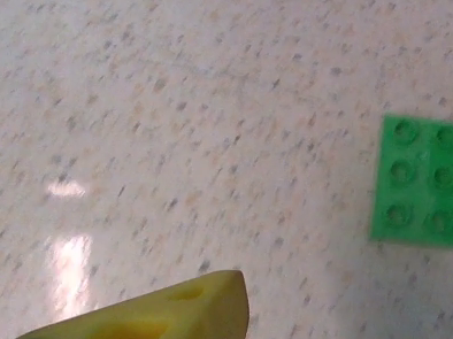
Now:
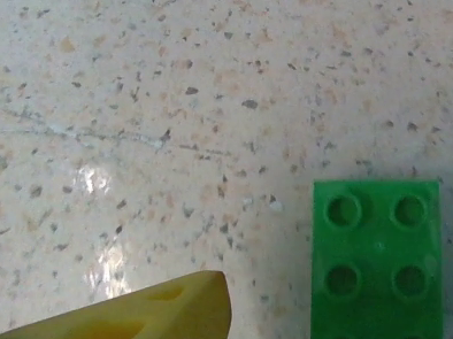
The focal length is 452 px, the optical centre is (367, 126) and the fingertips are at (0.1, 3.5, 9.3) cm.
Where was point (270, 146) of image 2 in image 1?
[347, 99]
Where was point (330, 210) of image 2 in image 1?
[396, 128]
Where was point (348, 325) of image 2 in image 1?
[402, 198]
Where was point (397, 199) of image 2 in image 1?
[438, 129]
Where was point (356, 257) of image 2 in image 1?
[410, 158]
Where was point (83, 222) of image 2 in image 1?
[212, 130]
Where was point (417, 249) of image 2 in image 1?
[449, 158]
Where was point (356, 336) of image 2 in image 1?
[407, 205]
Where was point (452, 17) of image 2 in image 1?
out of view
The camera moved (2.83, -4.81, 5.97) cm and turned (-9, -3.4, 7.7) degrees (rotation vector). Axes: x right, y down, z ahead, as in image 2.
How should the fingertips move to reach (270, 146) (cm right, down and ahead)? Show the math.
Match in image 1: (347, 99)
Lens distortion: small
Without the rotation = (347, 99) rotated by (9, 3.4, -7.7) degrees = (365, 28)
Shift in y = 28 - 146 = -118 px
Pixels from centre = 28 - 126 = -98 px
Depth = (focal length * move down - pixels from centre * move ahead) / shift = (452 * (-4.81) - (-98) * 5.97) / (-118) = (-2174.12 - (-585.06)) / (-118) = -1589.06 / (-118) = 13.5 cm
Right of the camera = (x - centre x) * depth / focal length = (270 - 367) * 13.5 / 452 = -2.9 cm
Down from the camera = (y - centre y) * depth / focal length = (146 - 126) * 13.5 / 452 = 0.6 cm
Offset = (right, down, depth) - fingertips = (-2.9, 0.6, 13.5) - (0.1, 3.5, 9.3) = (-3.0, -2.9, 4.2) cm
Would the fingertips close on that exact spot? no
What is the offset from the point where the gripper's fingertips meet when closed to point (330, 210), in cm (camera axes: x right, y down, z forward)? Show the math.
Match in image 1: (396, 128)
Lens distortion: small
Without the rotation = (396, 128) rotated by (9, 3.4, -7.7) degrees = (419, 51)
Shift in y = 51 - 210 = -159 px
Pixels from centre = 51 - 126 = -75 px
Depth = (focal length * move down - pixels from centre * move ahead) / shift = (452 * (-4.81) - (-75) * 5.97) / (-159) = (-2174.12 - (-447.75)) / (-159) = -1726.37 / (-159) = 10.9 cm
Right of the camera = (x - centre x) * depth / focal length = (330 - 367) * 10.9 / 452 = -0.9 cm
Down from the camera = (y - centre y) * depth / focal length = (210 - 126) * 10.9 / 452 = 2.0 cm
Offset = (right, down, depth) - fingertips = (-0.9, 2.0, 10.9) - (0.1, 3.5, 9.3) = (-1.0, -1.5, 1.6) cm
Would the fingertips close on that exact spot? no
